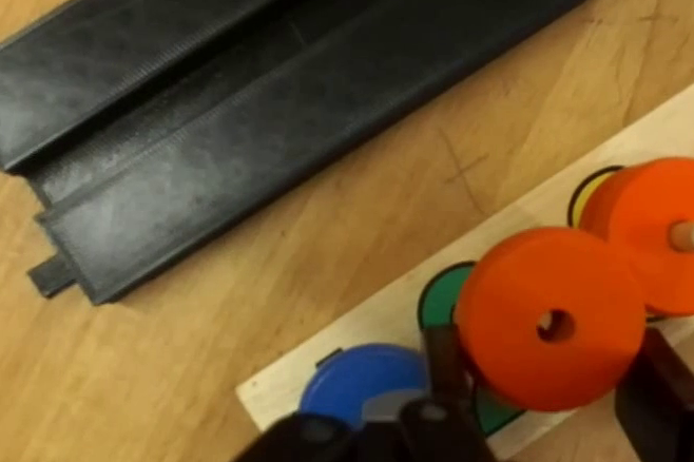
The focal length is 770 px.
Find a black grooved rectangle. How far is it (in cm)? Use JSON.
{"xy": [309, 111], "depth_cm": 18.4}
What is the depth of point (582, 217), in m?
0.18
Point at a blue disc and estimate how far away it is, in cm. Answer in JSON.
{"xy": [365, 372], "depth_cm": 17.2}
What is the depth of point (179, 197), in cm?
18.2
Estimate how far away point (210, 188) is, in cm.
18.2
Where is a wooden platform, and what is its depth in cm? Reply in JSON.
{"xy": [670, 132], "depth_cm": 19.3}
